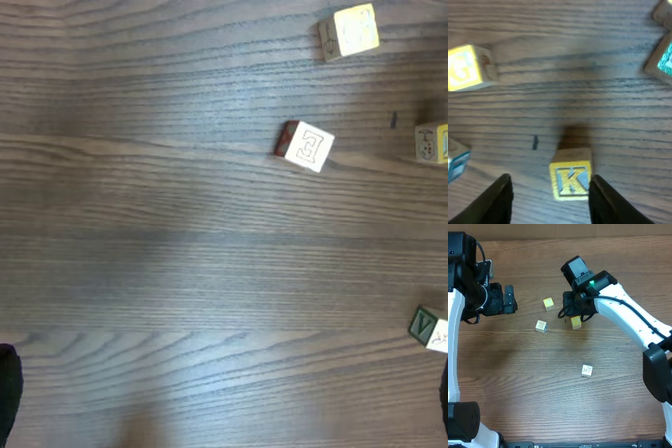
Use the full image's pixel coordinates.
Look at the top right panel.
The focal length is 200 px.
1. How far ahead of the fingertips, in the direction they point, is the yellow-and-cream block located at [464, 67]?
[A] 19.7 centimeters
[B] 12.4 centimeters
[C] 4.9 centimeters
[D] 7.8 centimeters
D
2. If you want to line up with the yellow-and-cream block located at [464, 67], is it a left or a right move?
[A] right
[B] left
B
